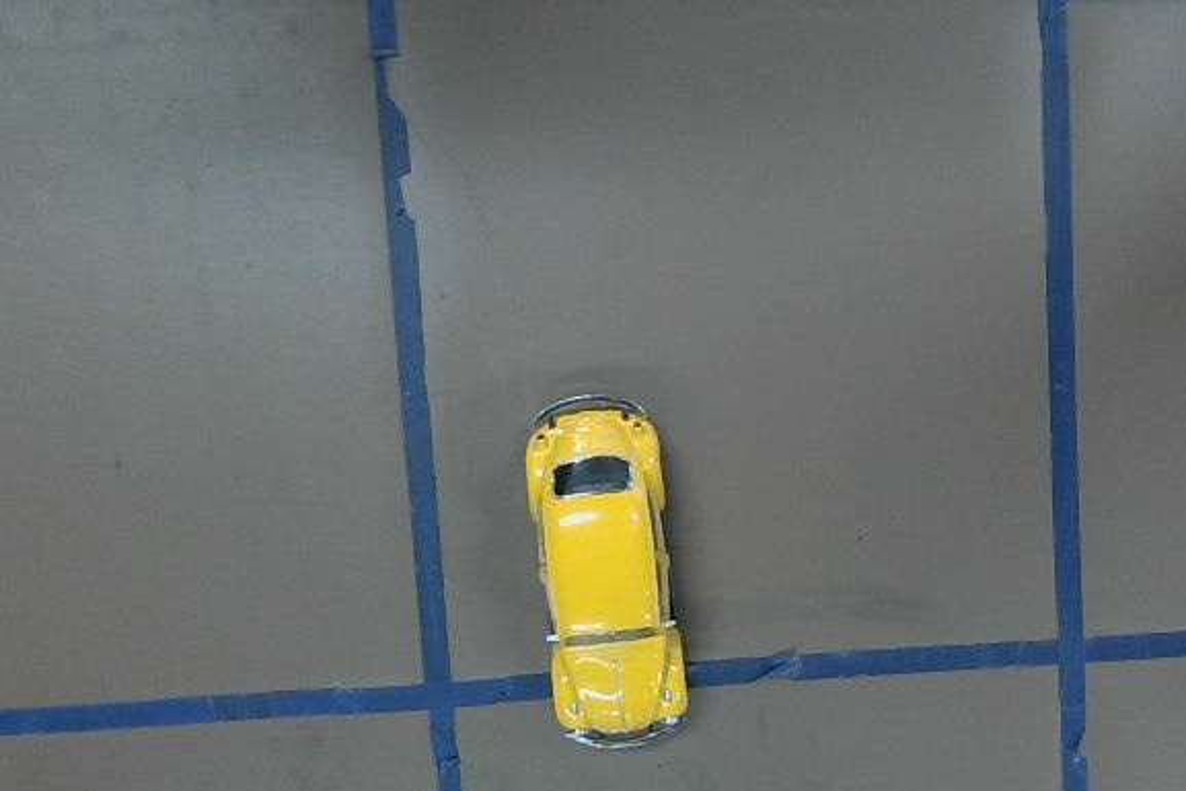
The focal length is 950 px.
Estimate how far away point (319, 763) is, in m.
0.36
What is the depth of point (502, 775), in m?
0.36
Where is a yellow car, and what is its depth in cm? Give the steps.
Pixel: (590, 457)
Endpoints: (585, 397), (624, 747)
Size in the image = √((624 − 585)² + (747 − 397)²) = 352 px
True size ≈ 13.1 cm
Depth = focal length × true size / size in the image = 950 × 13.1 / 352 = 35.4 cm
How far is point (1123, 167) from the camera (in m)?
0.35
